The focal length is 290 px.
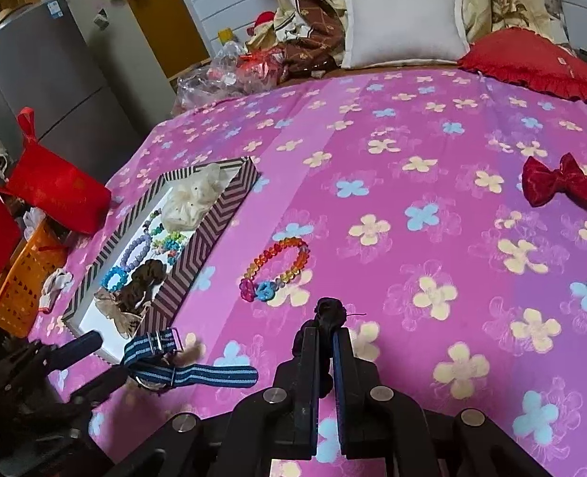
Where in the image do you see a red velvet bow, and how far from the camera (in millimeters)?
(561, 182), 218 millimeters

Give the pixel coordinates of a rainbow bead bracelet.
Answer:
(276, 270)

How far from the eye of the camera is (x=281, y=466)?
0.17m

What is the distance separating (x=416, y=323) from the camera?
20.7 centimetres

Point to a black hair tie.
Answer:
[329, 309]

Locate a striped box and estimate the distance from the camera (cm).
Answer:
(203, 249), 34.5 cm

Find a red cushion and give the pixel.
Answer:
(537, 64)

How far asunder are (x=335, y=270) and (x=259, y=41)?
1.08 meters

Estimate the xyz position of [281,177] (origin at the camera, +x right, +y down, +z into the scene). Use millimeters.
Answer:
(-19, -89, 418)

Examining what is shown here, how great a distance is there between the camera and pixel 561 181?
8.56 inches

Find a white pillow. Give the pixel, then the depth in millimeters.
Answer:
(404, 28), 689 millimeters

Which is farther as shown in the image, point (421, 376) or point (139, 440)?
point (139, 440)

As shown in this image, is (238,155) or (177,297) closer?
(177,297)

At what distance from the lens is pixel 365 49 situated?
2.526 feet

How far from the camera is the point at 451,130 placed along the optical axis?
1.199 ft

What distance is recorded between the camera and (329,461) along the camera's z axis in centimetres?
15.8

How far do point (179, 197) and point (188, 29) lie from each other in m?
1.22

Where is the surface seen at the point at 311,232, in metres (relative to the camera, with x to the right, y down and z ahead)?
(0.019, -0.006, 0.317)

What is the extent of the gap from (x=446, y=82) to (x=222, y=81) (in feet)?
2.64

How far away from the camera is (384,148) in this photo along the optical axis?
1.257 feet

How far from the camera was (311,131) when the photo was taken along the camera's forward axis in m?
0.49

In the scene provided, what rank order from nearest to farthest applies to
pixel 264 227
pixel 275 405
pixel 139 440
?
1. pixel 275 405
2. pixel 139 440
3. pixel 264 227

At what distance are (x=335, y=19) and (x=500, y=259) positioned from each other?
1010 millimetres
